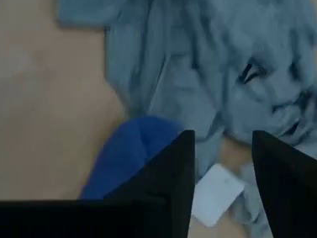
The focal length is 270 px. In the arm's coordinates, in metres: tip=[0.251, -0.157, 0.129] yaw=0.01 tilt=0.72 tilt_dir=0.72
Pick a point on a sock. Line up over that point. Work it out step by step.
Sock: pixel (134, 156)
Spot straight below the gripper: (130, 134)
Offset right in the image ≈ 0.005 m
Offset up in the image ≈ -0.017 m
Image right, in the arm's axes = (cos(yaw), sin(yaw)) = (cos(0.01), sin(0.01)) = (1.000, 0.010)
Image up, in the arm's axes = (-sin(yaw), cos(yaw)) = (-0.010, 1.000)
Move = offset right × image right + offset up × image up = 0.005 × (1.000, 0.010) + (-0.017) × (-0.010, 1.000) = (0.005, -0.017) m
New position = tip + move = (0.251, -0.157) + (0.005, -0.017) = (0.256, -0.174) m
Distance to move = √(0.005² + (-0.017)²) = 0.018 m
Lined up before the move (within 0.02 m)? 0.018 < 0.02, so yes
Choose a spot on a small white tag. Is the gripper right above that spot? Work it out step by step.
Small white tag: pixel (214, 194)
Spot straight below the gripper: (130, 134)
Offset right in the image ≈ 0.083 m
Offset up in the image ≈ -0.057 m
Image right, in the arm's axes = (cos(yaw), sin(yaw)) = (cos(0.01), sin(0.01)) = (1.000, 0.010)
Image up, in the arm's axes = (-sin(yaw), cos(yaw)) = (-0.010, 1.000)
Move = offset right × image right + offset up × image up = 0.083 × (1.000, 0.010) + (-0.057) × (-0.010, 1.000) = (0.084, -0.056) m
New position = tip + move = (0.251, -0.157) + (0.084, -0.056) = (0.335, -0.213) m
Distance to move = √(0.084² + (-0.056)²) = 0.101 m
Lined up (within 0.02 m)? 0.101 ≥ 0.02, so no
